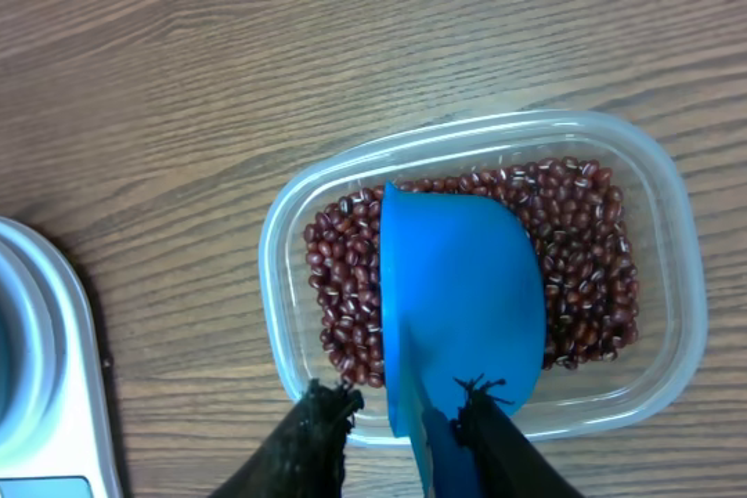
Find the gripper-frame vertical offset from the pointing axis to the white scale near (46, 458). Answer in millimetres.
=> down: 153 millimetres
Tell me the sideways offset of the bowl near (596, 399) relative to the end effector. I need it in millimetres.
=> right: 69 millimetres
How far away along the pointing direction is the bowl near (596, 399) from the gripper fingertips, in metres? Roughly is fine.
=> 0.05 metres
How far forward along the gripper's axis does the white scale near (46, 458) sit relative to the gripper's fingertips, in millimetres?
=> 114 millimetres
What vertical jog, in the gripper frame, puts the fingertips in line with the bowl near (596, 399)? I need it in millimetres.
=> down: 47 millimetres
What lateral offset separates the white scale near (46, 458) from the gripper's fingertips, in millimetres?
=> left: 214 millimetres
